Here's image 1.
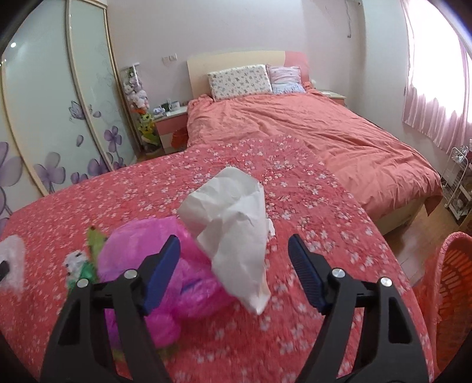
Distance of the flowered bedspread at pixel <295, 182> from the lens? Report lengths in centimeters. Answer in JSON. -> {"answer_cm": 25.1}
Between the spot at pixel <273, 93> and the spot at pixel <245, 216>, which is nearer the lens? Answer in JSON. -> {"answer": "spot at pixel <245, 216>"}
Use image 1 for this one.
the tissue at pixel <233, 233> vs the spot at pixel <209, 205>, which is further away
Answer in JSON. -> {"answer": "spot at pixel <209, 205>"}
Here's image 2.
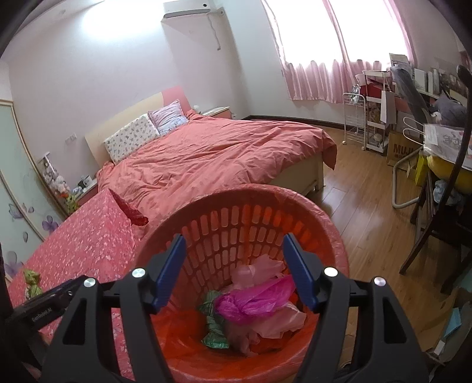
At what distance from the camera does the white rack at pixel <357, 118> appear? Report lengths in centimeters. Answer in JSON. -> {"answer_cm": 159.1}
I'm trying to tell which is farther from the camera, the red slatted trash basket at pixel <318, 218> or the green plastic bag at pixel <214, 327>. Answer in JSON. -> {"answer": "green plastic bag"}
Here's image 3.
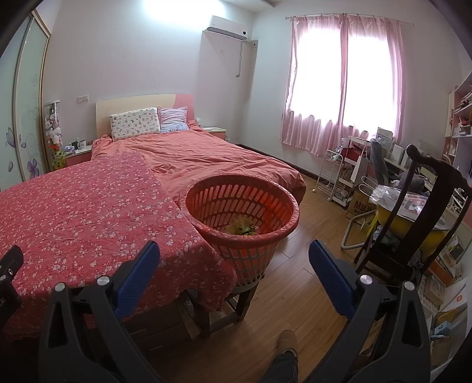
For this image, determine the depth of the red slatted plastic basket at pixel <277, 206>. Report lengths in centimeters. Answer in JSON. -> {"answer_cm": 48.9}
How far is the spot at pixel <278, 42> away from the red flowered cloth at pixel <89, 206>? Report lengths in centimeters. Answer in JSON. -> {"answer_cm": 341.4}
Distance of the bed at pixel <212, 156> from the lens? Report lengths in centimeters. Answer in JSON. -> {"answer_cm": 144.9}
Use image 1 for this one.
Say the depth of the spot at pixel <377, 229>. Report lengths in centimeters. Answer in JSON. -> {"answer_cm": 17.0}
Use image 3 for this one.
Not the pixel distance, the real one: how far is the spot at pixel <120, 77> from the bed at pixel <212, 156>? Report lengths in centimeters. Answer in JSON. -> {"answer_cm": 189.6}
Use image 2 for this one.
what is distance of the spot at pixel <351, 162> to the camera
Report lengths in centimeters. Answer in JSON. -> {"answer_cm": 137.8}
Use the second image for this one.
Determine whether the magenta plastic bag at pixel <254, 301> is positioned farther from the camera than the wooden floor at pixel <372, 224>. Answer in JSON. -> {"answer": false}
